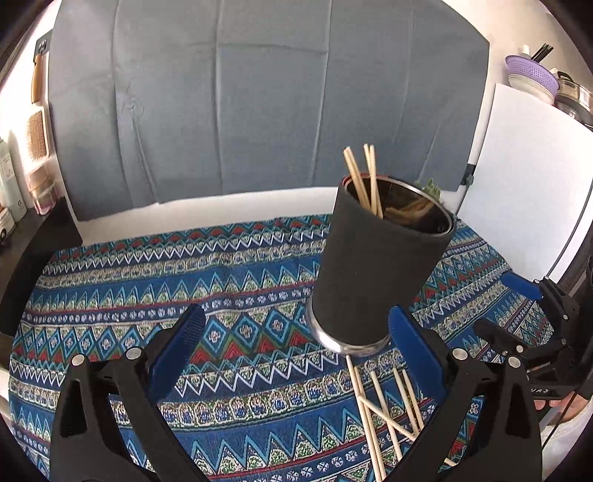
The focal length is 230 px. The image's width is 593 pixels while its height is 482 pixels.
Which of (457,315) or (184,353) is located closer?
(184,353)

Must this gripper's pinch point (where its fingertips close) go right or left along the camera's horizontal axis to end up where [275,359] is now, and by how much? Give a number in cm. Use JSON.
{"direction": "left", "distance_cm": 2.1}

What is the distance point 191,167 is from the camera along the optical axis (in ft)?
1.296

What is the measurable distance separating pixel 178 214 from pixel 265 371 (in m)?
0.379

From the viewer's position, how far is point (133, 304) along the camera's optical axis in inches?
9.26

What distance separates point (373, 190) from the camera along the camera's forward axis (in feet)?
0.641

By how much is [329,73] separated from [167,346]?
0.471 meters

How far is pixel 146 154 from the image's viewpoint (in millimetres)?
344

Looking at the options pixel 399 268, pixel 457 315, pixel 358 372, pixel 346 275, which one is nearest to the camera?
pixel 399 268

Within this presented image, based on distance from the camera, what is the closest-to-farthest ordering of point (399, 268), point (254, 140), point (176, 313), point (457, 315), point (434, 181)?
1. point (399, 268)
2. point (176, 313)
3. point (457, 315)
4. point (254, 140)
5. point (434, 181)

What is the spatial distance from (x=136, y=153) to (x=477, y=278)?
698 millimetres

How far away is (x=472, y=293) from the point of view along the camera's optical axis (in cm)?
30.6

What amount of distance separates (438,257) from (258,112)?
1.226 feet

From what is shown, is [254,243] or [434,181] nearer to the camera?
[254,243]

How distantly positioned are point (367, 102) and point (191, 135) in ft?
1.191

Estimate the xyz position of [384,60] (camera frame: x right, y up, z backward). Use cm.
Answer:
(19.1, 38.8, -34.7)

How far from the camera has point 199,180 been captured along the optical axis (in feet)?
1.375

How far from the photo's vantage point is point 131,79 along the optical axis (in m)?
0.243

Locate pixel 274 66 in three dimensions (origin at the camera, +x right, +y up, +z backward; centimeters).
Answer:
(-3.7, 31.0, -31.8)

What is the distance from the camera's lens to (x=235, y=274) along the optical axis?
0.305m

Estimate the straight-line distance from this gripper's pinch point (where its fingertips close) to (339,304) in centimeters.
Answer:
8.4

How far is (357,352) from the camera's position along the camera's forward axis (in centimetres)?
22.4

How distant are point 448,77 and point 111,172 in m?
0.843

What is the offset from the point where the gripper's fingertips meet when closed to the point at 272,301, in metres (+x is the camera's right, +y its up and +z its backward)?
(-0.028, -0.039, -0.145)

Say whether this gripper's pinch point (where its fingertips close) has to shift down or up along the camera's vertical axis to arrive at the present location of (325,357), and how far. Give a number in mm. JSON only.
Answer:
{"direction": "down", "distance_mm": 89}

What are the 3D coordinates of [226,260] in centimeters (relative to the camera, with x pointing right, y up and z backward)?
(-10.0, -2.8, -32.1)

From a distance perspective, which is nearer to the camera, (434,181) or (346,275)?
(346,275)
